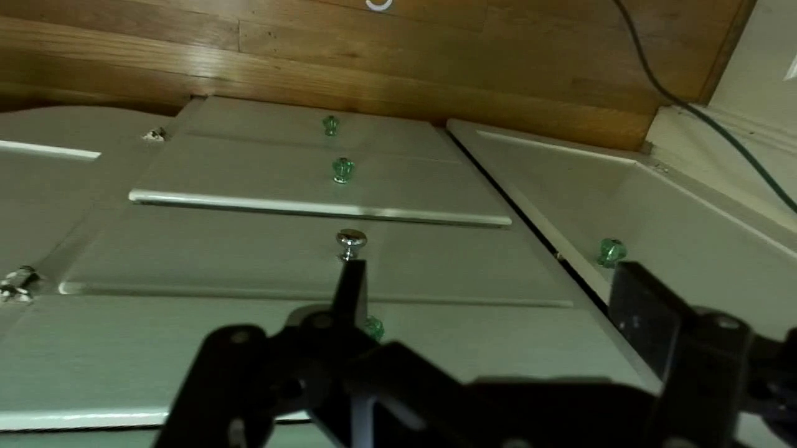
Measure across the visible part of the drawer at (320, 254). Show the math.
Actual size ≈ 47.5 cm
Edge pixels: (87, 248), (555, 261)
Apparent size = sqrt((555 - 87)^2 + (261 - 248)^2) = 468 px
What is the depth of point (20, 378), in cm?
27.3
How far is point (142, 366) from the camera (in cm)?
29.7
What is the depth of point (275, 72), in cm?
89.4
